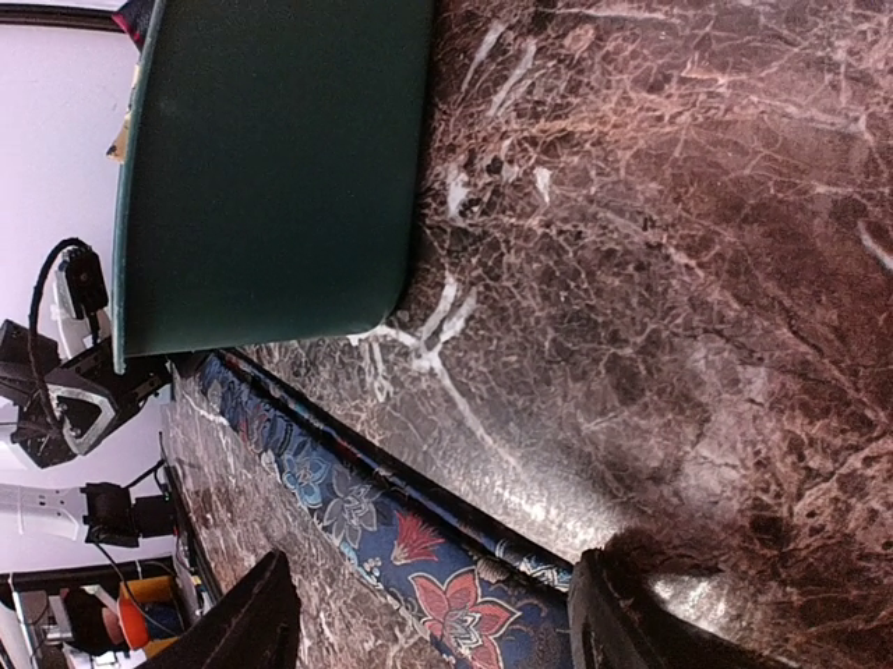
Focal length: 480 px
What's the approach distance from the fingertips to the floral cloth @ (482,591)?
0.4 in
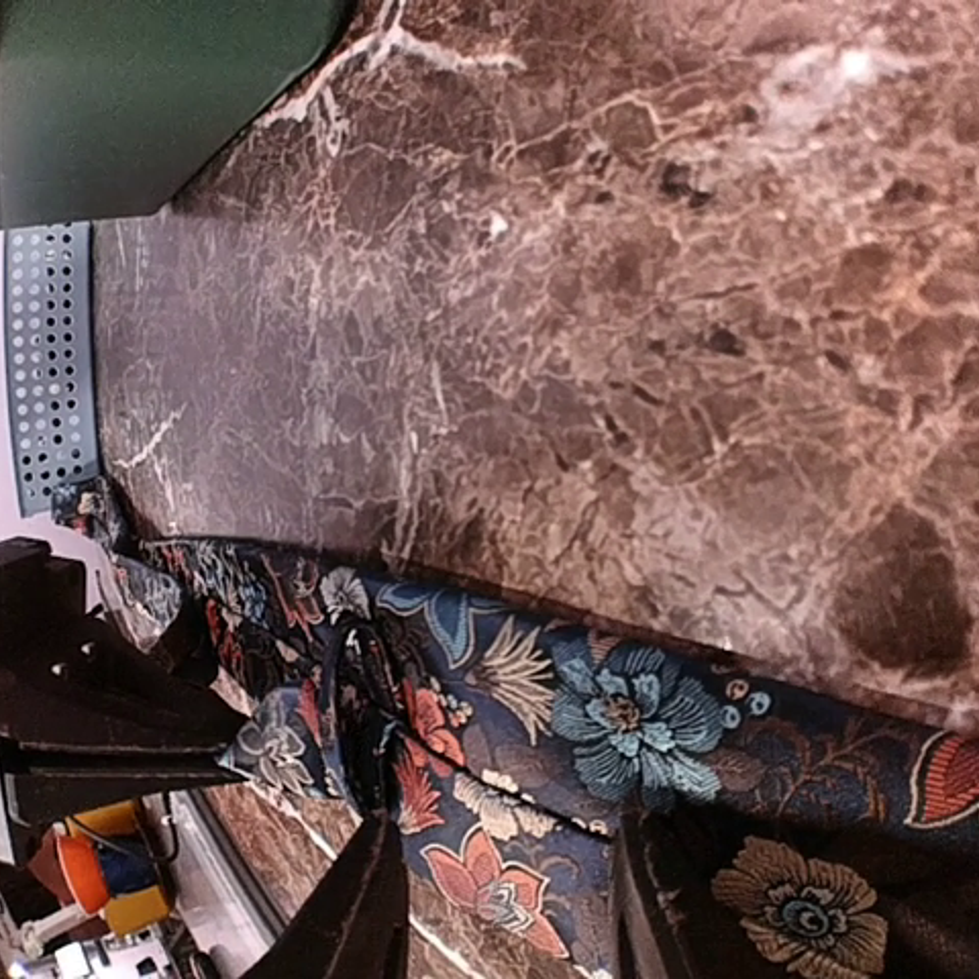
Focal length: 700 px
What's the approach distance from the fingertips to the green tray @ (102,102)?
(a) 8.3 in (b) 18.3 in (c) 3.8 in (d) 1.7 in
(c)
